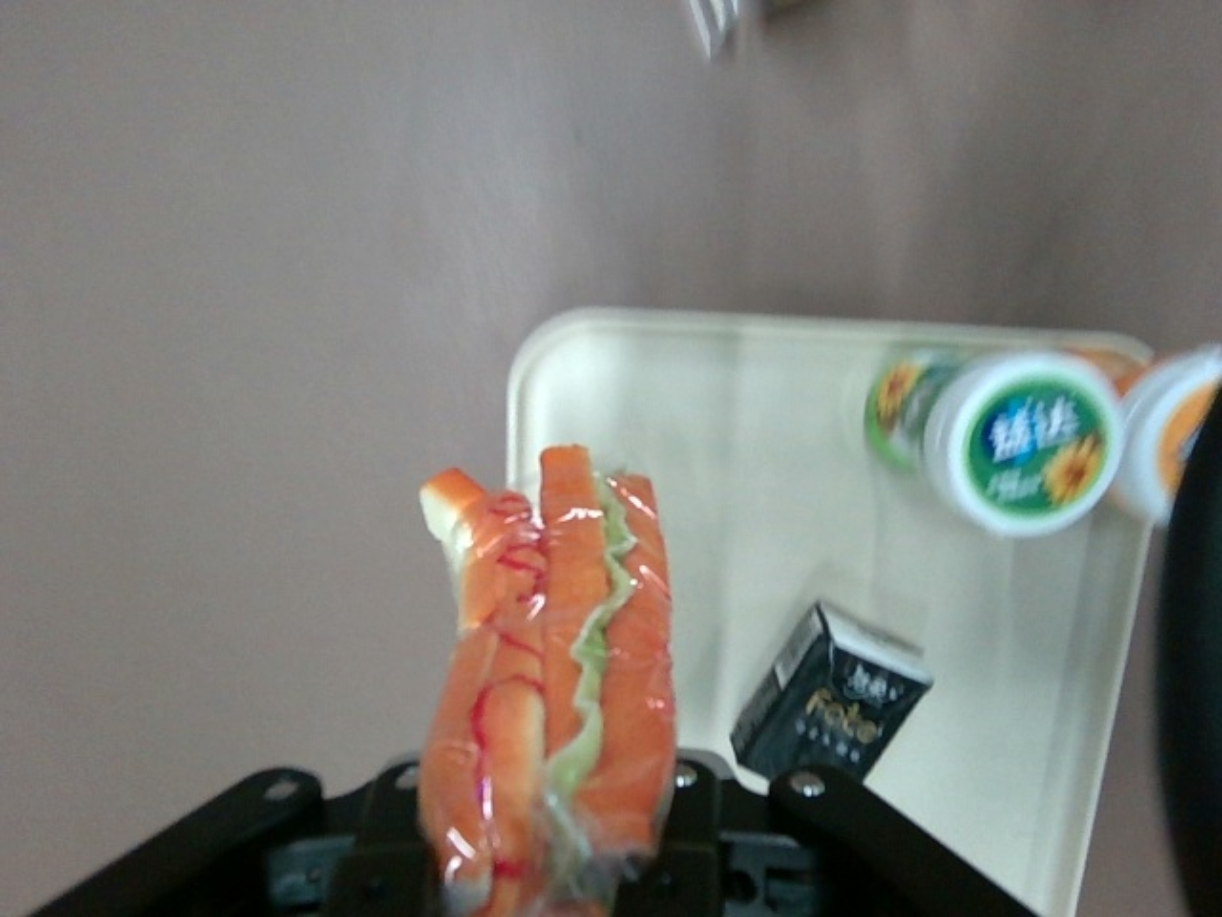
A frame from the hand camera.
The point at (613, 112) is 0 mm above the table.
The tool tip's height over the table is 159 mm.
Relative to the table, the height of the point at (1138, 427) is 83 mm.
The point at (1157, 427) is 86 mm above the table.
